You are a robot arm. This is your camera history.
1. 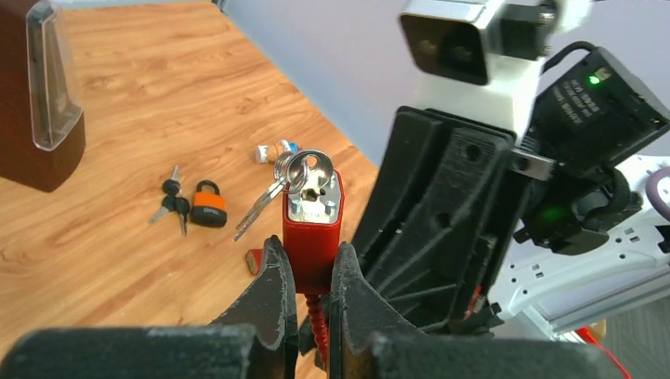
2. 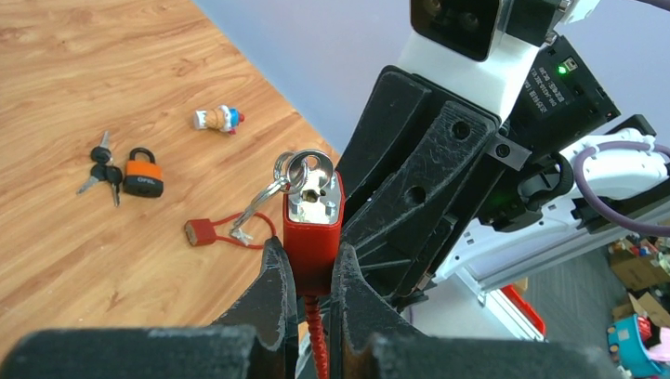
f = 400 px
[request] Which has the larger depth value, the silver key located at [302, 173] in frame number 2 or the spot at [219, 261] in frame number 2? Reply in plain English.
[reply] The spot at [219, 261] in frame number 2, by depth.
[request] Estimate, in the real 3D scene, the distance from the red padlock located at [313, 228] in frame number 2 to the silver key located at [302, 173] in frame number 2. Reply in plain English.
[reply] Somewhere around 17 mm.
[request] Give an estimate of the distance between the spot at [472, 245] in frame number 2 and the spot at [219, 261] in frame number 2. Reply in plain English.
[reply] 329 mm or so.
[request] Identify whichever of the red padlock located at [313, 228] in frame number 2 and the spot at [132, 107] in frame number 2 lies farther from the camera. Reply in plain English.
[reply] My answer is the spot at [132, 107] in frame number 2.
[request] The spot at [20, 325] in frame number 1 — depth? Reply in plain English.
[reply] It's about 356 mm away.
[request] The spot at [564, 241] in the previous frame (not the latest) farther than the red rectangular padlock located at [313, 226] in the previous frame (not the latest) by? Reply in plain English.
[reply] The spot at [564, 241] in the previous frame (not the latest) is 173 mm farther back.
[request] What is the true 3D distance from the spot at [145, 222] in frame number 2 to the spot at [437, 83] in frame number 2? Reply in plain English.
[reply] Approximately 417 mm.
